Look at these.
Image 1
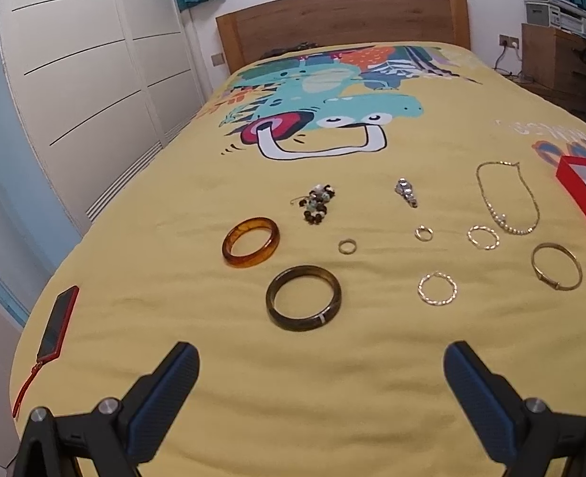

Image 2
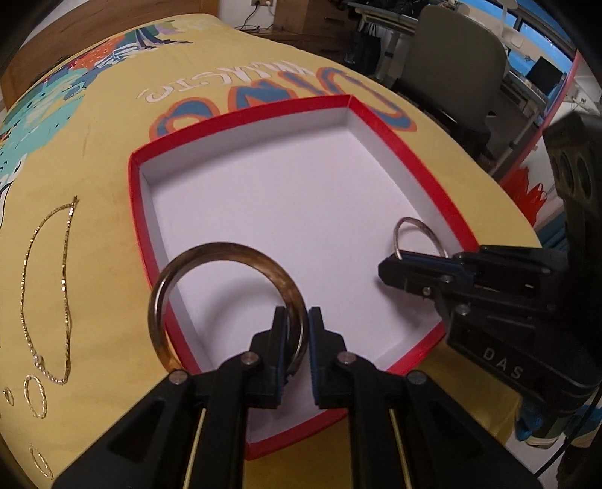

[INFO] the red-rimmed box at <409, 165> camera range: 7 in
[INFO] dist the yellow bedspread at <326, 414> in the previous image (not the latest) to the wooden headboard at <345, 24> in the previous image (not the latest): 74 in
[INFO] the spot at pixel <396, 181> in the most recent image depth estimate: 8 in
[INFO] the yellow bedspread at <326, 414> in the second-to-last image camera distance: 8 in
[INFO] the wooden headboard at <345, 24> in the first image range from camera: 55 in
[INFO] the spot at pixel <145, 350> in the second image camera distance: 4 in
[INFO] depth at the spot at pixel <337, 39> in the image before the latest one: 58 in
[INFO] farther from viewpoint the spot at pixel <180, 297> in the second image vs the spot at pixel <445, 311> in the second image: the spot at pixel <180, 297> in the second image
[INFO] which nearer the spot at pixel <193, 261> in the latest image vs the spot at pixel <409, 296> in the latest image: the spot at pixel <193, 261> in the latest image
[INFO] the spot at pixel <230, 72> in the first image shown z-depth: 66 in
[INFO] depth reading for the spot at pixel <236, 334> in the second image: 5 in
